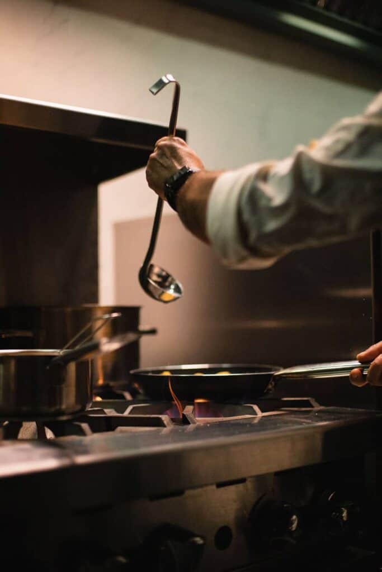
| the ladle handle at (160,200) camera distance | 5.1 feet. |
| camera depth of the wristwatch | 4.4 feet. |
| viewer distance to the frying pan | 5.0 feet. |
| distance between the ladle at (149,269) and the frying pan at (230,383) | 0.8 feet. |
| est. distance the pan rim at (204,366) to the wristwatch at (176,185) | 1.6 feet. |
| spatial distance the spot at pixel (262,452) to the ladle handle at (160,200) | 1.5 feet. |
| the pan rim at (204,366) z-depth | 5.8 feet. |
| the spot at pixel (262,452)-the ladle at (149,269) closer to camera | The spot at pixel (262,452). |
